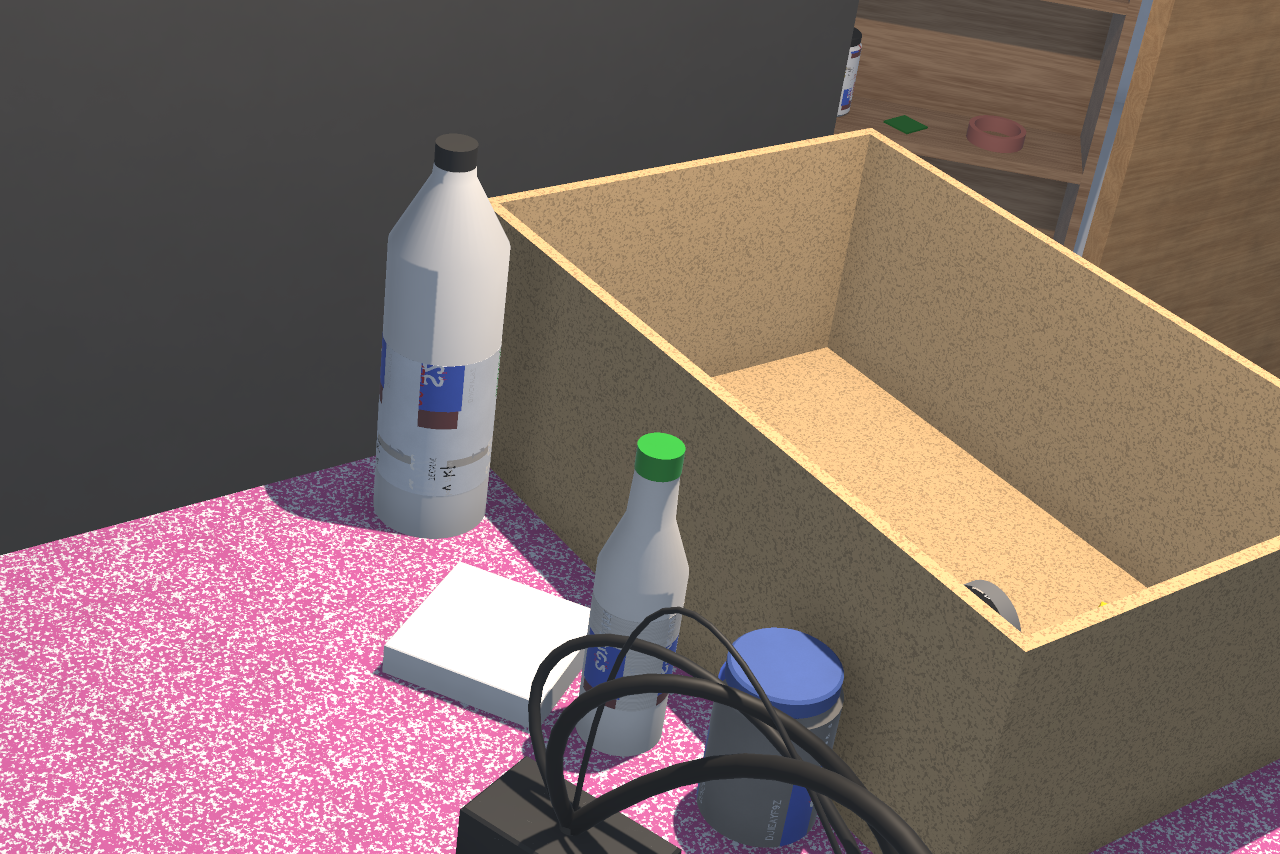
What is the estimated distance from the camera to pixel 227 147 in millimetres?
1657

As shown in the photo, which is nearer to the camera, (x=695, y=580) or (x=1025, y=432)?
(x=695, y=580)

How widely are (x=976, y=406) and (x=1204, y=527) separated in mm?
247

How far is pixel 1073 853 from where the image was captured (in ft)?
4.03

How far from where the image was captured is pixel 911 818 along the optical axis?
1.18 meters

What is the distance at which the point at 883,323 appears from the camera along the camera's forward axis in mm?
1691

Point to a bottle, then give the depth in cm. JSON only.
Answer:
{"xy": [441, 351], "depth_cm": 135.5}

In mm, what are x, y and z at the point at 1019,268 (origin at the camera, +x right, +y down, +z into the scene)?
(309, -129, 1537)

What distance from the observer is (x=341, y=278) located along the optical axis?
1.80 meters

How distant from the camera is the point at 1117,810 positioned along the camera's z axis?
123.3cm

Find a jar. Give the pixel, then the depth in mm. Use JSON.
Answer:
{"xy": [795, 690], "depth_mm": 1151}

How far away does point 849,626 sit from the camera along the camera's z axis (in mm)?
1184

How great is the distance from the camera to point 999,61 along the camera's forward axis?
308.6cm

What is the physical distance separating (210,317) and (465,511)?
1.404ft

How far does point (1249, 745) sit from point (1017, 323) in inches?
16.12

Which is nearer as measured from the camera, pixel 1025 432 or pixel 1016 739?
pixel 1016 739

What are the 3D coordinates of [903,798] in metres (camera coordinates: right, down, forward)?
(0.165, 0.232, 1.178)

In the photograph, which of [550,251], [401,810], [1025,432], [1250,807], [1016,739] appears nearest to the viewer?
[1016,739]

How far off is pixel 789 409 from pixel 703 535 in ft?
1.27
